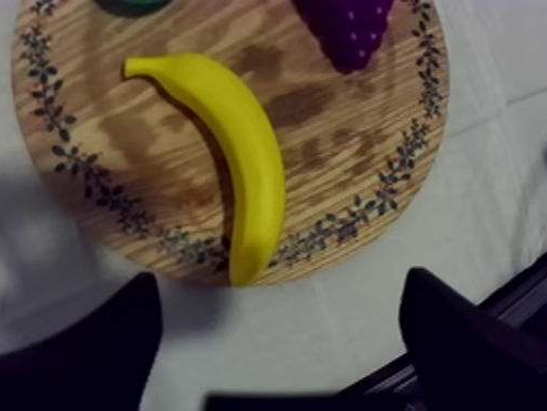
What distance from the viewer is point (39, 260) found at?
24.8cm

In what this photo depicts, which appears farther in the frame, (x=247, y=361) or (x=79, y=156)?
(x=247, y=361)

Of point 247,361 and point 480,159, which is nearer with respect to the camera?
point 247,361

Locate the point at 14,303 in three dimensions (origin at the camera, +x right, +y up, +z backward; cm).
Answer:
(-17.6, -6.6, -24.2)

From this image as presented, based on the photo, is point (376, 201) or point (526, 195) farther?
point (526, 195)

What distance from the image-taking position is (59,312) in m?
0.252

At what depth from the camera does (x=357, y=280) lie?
31.5 centimetres

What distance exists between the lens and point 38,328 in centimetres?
24.7

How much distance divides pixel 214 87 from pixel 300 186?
0.093 m

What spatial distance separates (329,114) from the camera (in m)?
0.302

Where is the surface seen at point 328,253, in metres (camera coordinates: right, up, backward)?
(0.038, -0.033, -0.295)

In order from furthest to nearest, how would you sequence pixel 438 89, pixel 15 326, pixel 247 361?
pixel 438 89 → pixel 247 361 → pixel 15 326

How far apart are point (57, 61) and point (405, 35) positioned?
26.2cm

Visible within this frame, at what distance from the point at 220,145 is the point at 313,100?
0.076 m

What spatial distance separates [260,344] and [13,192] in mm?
203

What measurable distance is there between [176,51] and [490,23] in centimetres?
30.8

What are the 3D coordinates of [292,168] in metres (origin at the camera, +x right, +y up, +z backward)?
(0.013, 0.026, -0.296)

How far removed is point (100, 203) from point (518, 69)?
40.5 cm

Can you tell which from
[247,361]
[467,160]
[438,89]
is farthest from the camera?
[467,160]

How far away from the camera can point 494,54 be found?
0.357 metres

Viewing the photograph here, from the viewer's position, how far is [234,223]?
28.0cm

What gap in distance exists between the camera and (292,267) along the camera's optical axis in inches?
11.36

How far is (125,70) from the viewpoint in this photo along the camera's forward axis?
25.3 centimetres
